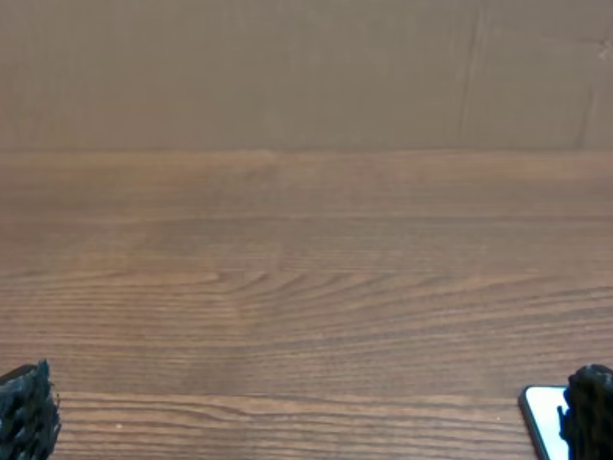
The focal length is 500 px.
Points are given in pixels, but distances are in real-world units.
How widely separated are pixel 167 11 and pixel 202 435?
45.3 centimetres

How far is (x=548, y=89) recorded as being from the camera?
0.578m

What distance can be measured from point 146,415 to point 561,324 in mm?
275

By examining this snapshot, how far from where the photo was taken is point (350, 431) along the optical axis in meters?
0.277

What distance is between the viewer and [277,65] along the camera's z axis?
56.9 cm

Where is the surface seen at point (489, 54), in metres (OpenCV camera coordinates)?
(0.206, -0.196, 0.561)

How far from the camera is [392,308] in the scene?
1.190 feet

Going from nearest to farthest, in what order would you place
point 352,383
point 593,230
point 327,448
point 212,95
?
point 327,448
point 352,383
point 593,230
point 212,95

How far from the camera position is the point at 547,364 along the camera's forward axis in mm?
317

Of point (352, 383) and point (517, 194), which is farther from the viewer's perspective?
point (517, 194)

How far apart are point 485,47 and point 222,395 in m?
0.469

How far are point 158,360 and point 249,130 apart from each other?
0.352 m

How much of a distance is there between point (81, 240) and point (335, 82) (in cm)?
32.4

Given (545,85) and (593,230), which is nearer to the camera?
(593,230)

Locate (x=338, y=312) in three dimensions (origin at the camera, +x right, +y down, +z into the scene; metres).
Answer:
(0.022, 0.058, 0.361)

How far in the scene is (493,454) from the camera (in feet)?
0.865

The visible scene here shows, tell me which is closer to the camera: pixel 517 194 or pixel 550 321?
pixel 550 321

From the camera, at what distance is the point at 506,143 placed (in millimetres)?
610

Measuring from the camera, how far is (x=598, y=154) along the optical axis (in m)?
0.595

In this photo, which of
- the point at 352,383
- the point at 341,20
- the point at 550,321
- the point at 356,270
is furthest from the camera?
the point at 341,20

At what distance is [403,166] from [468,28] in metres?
0.165

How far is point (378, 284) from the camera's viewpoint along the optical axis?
1.272 ft

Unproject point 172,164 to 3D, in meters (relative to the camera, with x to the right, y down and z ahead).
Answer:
(-0.156, -0.076, 0.581)
